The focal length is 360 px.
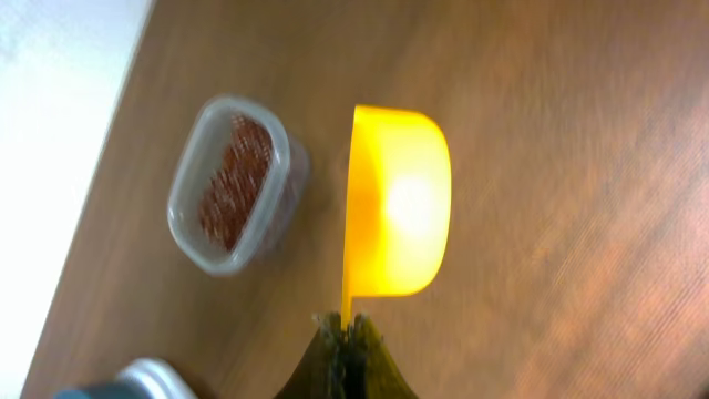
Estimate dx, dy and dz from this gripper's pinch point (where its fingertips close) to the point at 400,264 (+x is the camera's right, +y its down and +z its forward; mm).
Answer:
(13, -17, 3)

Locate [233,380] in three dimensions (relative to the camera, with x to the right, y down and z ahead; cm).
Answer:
(-14.0, 21.5, 42.3)

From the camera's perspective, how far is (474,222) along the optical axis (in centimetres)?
30.2

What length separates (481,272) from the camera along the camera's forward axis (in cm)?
29.8

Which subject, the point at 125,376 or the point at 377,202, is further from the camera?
the point at 125,376

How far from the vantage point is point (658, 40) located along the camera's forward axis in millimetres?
249

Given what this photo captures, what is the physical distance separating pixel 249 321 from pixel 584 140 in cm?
37.6

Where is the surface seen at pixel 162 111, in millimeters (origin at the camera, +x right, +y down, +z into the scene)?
(-269, -125, 510)

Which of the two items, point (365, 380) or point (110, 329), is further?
point (110, 329)

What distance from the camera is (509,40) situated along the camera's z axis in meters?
0.295

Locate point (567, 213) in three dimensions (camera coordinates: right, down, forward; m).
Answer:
(0.163, 0.011, 0.270)

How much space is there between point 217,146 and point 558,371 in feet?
1.197

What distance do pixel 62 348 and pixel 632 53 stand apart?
865 millimetres

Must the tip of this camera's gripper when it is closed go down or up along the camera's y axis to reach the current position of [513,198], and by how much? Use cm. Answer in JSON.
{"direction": "up", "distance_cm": 3.5}

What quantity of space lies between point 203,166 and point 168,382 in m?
0.282

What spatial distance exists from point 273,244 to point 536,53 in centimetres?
30.6

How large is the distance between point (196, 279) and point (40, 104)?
0.326 metres

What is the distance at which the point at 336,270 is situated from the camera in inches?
14.29

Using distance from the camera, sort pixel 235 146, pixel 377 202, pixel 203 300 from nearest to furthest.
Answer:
pixel 377 202 < pixel 235 146 < pixel 203 300

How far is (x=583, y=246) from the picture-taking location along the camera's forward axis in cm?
26.5

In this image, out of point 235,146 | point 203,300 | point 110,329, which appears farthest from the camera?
point 110,329

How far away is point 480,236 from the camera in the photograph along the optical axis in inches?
11.78

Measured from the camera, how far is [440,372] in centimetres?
31.0

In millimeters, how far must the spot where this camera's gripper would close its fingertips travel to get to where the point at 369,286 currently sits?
13

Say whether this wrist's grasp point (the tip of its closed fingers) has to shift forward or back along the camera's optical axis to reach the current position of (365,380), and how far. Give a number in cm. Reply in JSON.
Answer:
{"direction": "back", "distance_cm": 3.4}

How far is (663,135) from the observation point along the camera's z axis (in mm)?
245

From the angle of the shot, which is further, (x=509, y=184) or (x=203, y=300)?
(x=203, y=300)
